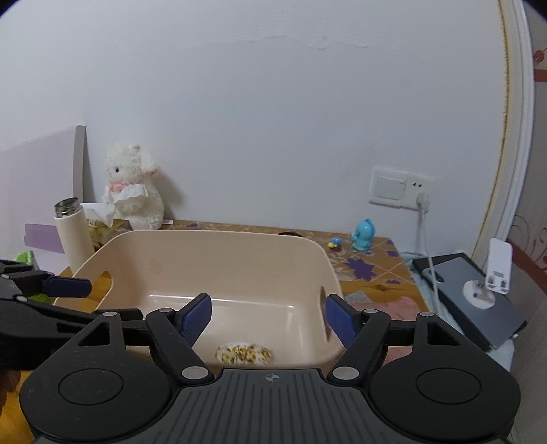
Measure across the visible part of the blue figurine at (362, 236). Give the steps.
Real size ≈ 7.5 cm
Edges: (358, 250), (368, 218)
Size in the image = √((368 - 358)² + (250 - 218)²) = 34 px
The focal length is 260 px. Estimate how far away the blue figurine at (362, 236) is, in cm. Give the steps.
Distance = focal length × real size / size in the image = 260 × 7.5 / 34 = 57.4 cm
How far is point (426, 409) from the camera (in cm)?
4.0
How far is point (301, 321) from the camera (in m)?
0.354
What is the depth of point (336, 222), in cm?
62.7
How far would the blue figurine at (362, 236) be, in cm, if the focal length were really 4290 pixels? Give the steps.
Distance = focal length × real size / size in the image = 4290 × 7.5 / 34 = 946.3 cm
